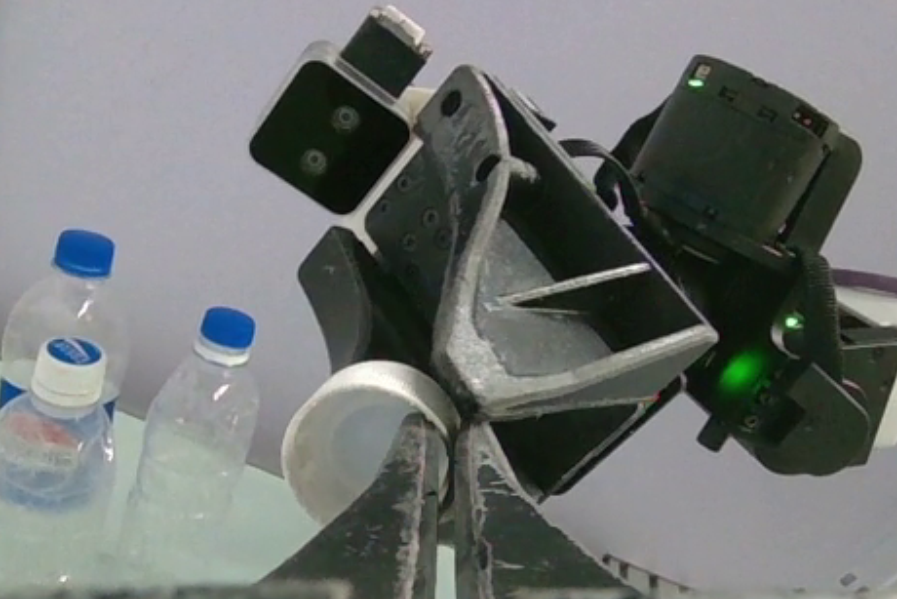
Tell me if the white cap at pixel column 71, row 369 is wider than 7.3 cm. Answer in JSON.
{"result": false}
For this image, determine the depth of the white cap at pixel column 71, row 369. Use centimeters. Answer in JSON.
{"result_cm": 38.8}
camera to the labelled bottle at pixel column 41, row 482 distance pls
Use centimeters. Answer in JSON.
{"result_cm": 42.1}
